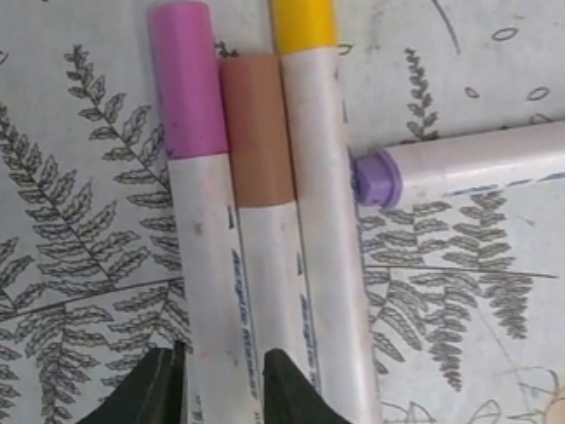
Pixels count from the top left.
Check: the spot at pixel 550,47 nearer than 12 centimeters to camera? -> No.
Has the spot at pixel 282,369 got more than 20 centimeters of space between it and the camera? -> No.
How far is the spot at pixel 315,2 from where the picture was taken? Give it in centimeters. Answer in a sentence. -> The camera is separated from the spot at pixel 315,2 by 15.3 centimeters.
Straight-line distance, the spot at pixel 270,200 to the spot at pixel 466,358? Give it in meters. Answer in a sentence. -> Measured point to point, the spot at pixel 270,200 and the spot at pixel 466,358 are 0.062 meters apart.
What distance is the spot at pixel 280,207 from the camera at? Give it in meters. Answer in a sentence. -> The estimated depth of the spot at pixel 280,207 from the camera is 0.157 meters.
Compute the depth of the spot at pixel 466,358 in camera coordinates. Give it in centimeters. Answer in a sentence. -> The spot at pixel 466,358 is at a depth of 17.6 centimeters.
